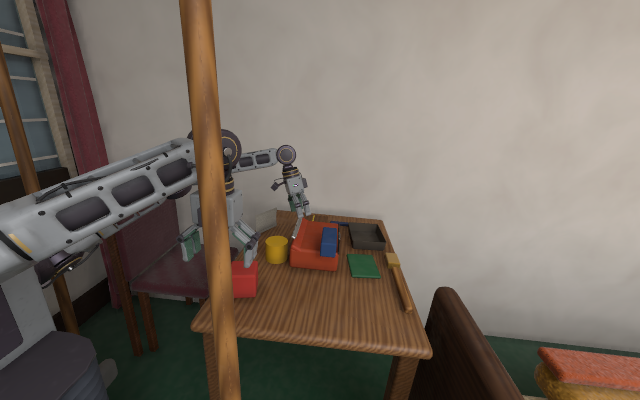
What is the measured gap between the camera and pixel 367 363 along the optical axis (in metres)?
1.453

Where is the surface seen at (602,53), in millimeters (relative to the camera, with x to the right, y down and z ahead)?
(1260, -654, 1135)

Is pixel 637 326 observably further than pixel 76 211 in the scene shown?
Yes

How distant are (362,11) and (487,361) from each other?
135.4 cm

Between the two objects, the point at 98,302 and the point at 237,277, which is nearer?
the point at 237,277

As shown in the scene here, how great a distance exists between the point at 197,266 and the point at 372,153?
3.729 ft

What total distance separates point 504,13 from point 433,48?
12.26 inches

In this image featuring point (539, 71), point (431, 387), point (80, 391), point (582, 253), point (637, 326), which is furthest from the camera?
point (637, 326)

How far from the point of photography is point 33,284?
0.586 meters

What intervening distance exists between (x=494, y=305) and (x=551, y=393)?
2.939 ft

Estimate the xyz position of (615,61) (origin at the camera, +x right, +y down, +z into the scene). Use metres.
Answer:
(1.326, -0.621, 1.142)

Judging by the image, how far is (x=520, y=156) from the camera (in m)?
1.308

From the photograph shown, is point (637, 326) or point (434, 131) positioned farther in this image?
point (637, 326)

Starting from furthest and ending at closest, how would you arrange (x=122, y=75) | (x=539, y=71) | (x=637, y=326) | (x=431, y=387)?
(x=637, y=326)
(x=122, y=75)
(x=539, y=71)
(x=431, y=387)

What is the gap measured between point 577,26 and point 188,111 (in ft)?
6.102

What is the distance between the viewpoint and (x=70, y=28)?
3.917 ft

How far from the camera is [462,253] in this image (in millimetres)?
1516

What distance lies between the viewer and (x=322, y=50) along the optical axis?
121.1cm

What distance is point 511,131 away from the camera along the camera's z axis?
4.169ft

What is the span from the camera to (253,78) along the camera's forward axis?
127.5 centimetres

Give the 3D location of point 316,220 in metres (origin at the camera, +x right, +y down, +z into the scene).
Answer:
(-0.018, 0.107, 1.334)

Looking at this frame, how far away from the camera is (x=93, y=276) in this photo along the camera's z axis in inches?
64.42

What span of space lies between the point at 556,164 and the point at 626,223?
553 mm
